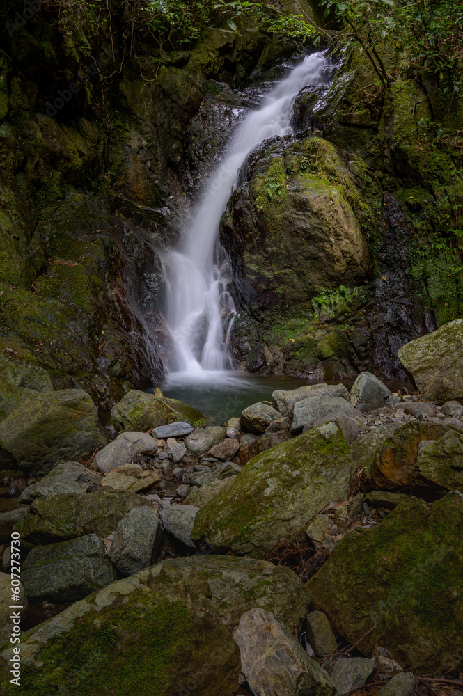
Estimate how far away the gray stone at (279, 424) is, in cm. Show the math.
Edges: (264, 430), (290, 424)
Actual span ≈ 29.8 cm
Apparent span = √((290 - 264)² + (430 - 424)²) = 27 px
Focal length ≈ 360 px
Distance from the camera = focal length · actual span / apparent span = 360 · 29.8 / 27 = 397.3 cm
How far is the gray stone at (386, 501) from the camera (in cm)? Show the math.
Edges: (365, 494), (406, 498)
Actual span ≈ 25.1 cm
Apparent span = √((406 - 365)² + (498 - 494)²) = 41 px
Distance from the camera = focal length · actual span / apparent span = 360 · 25.1 / 41 = 220.4 cm
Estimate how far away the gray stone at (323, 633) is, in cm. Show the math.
Edges: (310, 612), (328, 654)
Actual span ≈ 21.9 cm
Apparent span = √((328 - 310)² + (654 - 612)²) = 46 px
Distance from the camera = focal length · actual span / apparent span = 360 · 21.9 / 46 = 171.4 cm
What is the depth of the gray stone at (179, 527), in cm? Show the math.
Edges: (189, 505), (189, 546)
Actual span ≈ 30.8 cm
Apparent span = 546 - 505 = 41 px
Distance from the camera = focal length · actual span / apparent span = 360 · 30.8 / 41 = 270.4 cm
